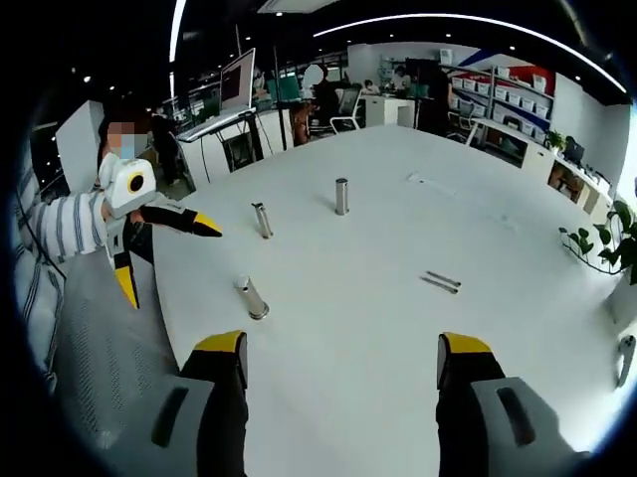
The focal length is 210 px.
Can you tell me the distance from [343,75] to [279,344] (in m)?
6.29

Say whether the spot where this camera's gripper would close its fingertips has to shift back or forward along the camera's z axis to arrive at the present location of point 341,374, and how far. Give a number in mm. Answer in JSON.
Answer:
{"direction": "forward", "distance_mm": 60}

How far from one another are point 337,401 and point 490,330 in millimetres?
202

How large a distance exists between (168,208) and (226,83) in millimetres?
801

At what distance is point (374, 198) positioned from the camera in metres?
0.42

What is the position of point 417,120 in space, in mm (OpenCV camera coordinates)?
(1640, -2367, 3333)

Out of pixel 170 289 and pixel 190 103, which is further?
pixel 190 103

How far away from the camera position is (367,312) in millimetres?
237

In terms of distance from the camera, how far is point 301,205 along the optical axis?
0.42 metres

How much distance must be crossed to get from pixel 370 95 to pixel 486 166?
3228mm

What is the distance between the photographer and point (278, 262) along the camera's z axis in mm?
303

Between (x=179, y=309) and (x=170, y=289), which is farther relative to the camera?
(x=170, y=289)

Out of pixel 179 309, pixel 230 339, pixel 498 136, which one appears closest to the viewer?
pixel 230 339

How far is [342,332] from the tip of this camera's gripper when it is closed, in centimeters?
10.3

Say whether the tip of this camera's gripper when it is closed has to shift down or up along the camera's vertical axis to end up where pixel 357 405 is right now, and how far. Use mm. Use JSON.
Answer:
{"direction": "down", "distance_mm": 95}

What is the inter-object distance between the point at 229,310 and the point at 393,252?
0.807 feet

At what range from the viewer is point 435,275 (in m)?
0.27

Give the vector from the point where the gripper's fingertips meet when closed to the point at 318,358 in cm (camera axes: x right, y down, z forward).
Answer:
(-1.8, 5.9, 7.4)

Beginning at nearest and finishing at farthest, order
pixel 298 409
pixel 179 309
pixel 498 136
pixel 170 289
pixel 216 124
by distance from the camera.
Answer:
pixel 298 409, pixel 179 309, pixel 170 289, pixel 216 124, pixel 498 136

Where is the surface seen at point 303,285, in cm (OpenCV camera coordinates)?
(-3.8, 5.6, 27.2)

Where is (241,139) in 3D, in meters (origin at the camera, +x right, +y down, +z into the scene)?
(-1.120, -1.282, 2.205)

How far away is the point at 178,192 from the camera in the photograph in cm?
245.4

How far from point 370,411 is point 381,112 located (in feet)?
12.15

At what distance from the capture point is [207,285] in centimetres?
27.5

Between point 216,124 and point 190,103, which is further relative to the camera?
point 190,103

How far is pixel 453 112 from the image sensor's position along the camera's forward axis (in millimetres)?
3388

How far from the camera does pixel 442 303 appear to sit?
0.23m
